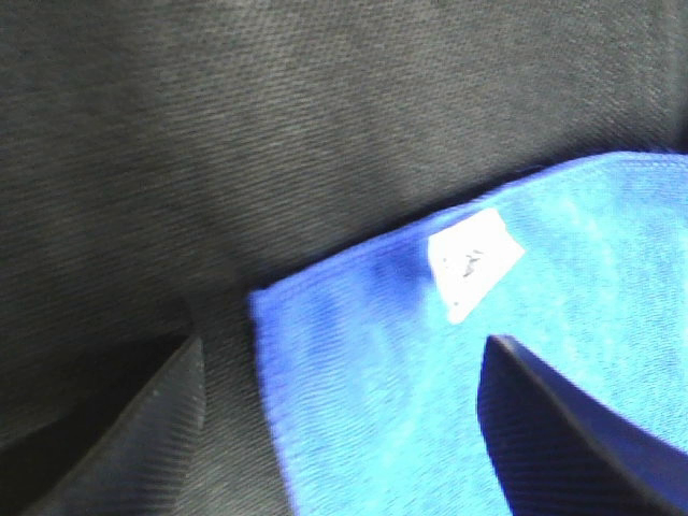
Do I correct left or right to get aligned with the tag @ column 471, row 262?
Right.

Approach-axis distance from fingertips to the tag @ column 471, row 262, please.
0.036 m.

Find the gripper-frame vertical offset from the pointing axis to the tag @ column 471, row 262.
Up: 0.011 m.

